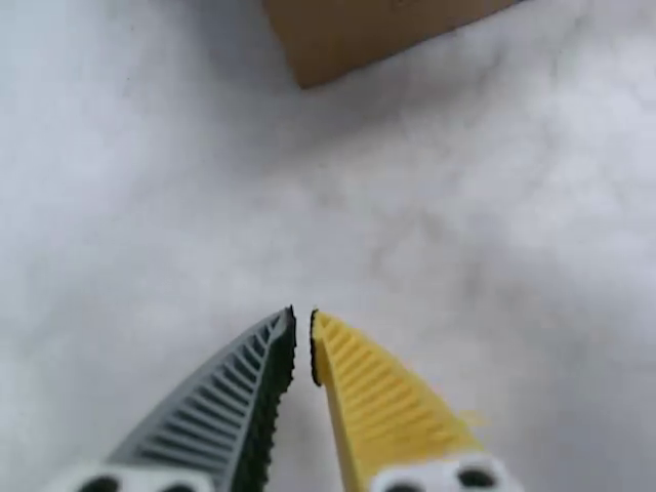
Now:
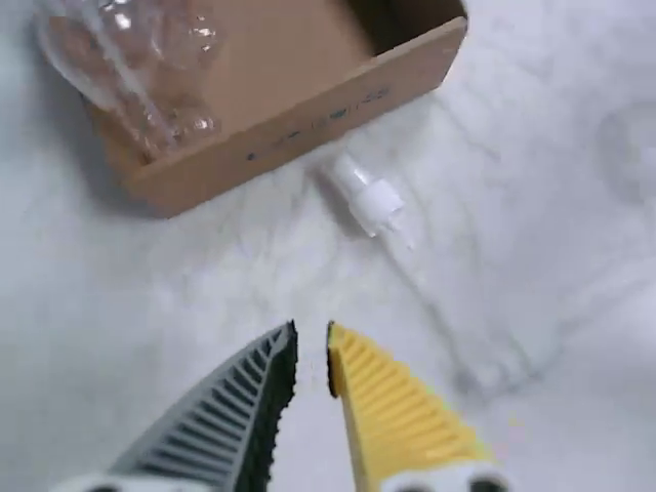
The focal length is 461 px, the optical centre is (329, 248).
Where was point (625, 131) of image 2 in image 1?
out of view
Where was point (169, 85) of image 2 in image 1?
out of view
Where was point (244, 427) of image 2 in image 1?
on the gripper
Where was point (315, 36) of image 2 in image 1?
out of view
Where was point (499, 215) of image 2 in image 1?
out of view
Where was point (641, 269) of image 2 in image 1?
out of view
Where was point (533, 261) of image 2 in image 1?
out of view
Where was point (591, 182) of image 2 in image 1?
out of view
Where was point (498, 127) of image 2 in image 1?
out of view
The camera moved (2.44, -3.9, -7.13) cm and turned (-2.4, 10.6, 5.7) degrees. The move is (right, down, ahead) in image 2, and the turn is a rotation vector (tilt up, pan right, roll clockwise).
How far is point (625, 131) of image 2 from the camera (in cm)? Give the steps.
Match in image 1: out of view, so can't triangulate
Depth ≈ 23.7 cm
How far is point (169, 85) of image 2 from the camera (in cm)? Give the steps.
Match in image 1: out of view, so can't triangulate
Depth ≈ 25.2 cm
